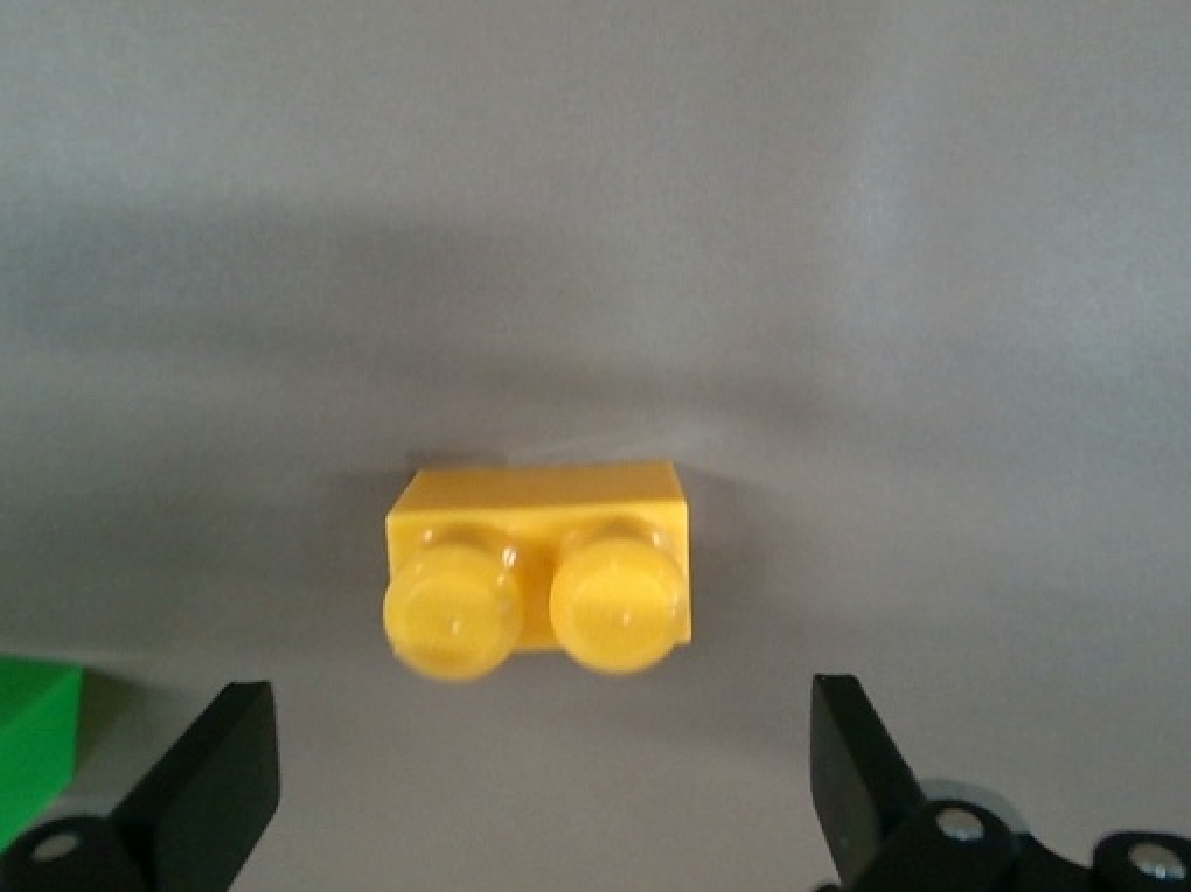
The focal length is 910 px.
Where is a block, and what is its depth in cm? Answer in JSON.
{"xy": [512, 559], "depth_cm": 19.2}
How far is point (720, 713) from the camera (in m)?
0.236
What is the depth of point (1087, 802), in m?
0.244
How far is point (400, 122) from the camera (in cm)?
21.3
